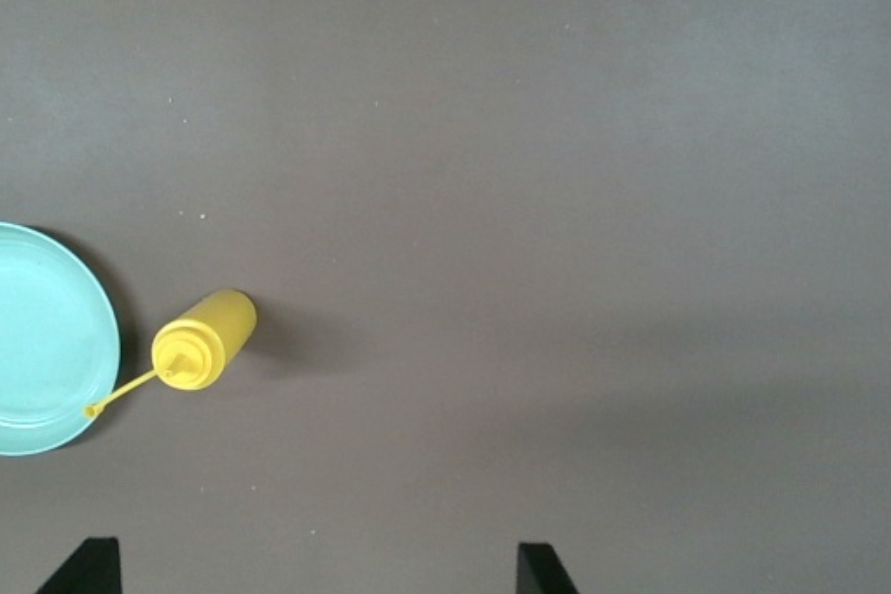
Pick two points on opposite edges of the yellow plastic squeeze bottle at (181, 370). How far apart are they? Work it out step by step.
Actual span ~ 4.1 cm
Endpoints: (154, 343), (200, 389)
Span in pixels = sqrt((200 - 154)**2 + (389 - 343)**2) = 65 px
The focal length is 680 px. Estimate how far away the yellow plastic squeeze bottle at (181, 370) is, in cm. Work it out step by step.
Distance from the camera = focal length * actual span / span in pixels = 680 * 4.1 / 65 = 42.9 cm
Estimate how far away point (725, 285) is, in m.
0.560
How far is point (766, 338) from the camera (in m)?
0.567
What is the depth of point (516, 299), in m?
0.565
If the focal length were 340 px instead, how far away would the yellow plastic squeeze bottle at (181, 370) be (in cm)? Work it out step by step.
Distance from the camera = focal length * actual span / span in pixels = 340 * 4.1 / 65 = 21.4 cm
